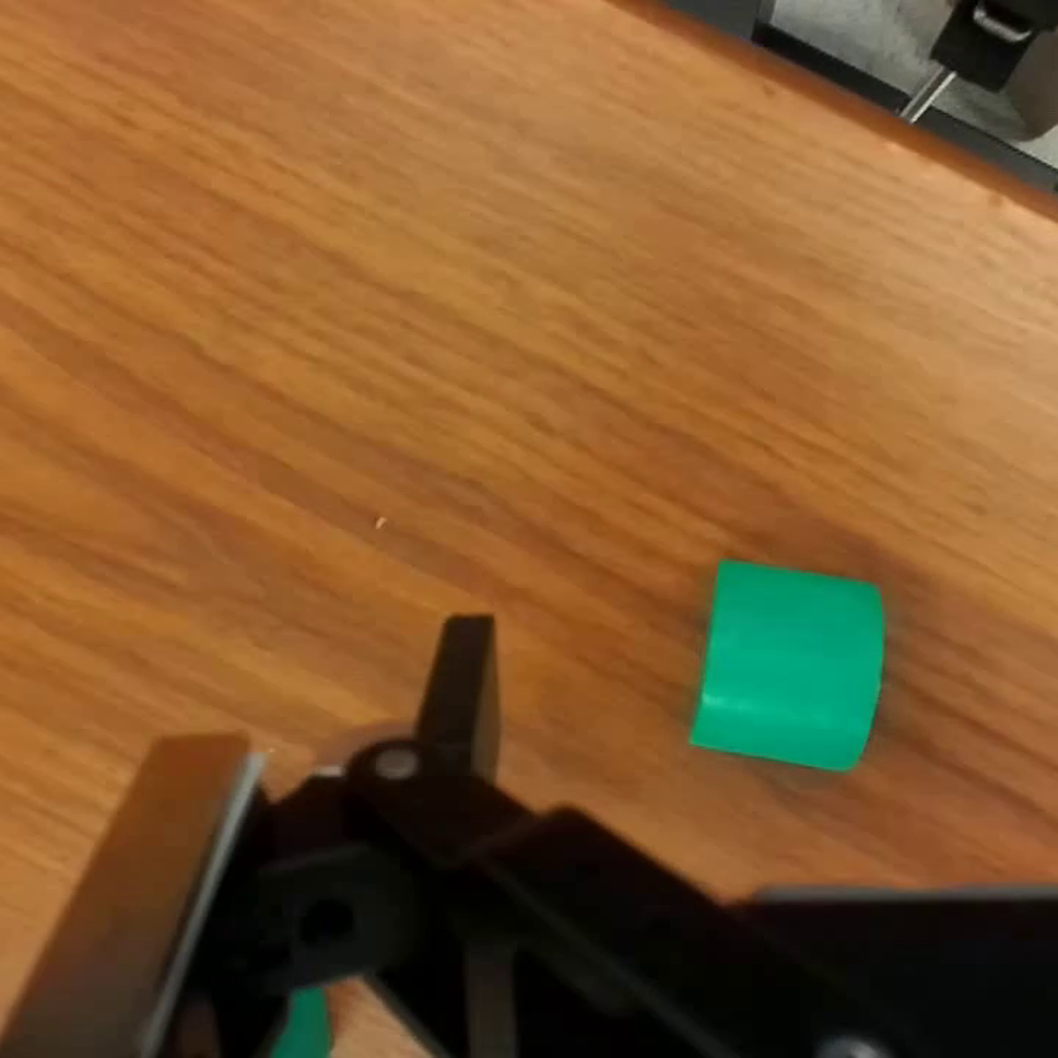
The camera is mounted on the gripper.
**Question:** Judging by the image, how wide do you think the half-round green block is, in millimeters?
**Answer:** 31 mm

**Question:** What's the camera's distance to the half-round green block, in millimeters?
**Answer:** 185 mm

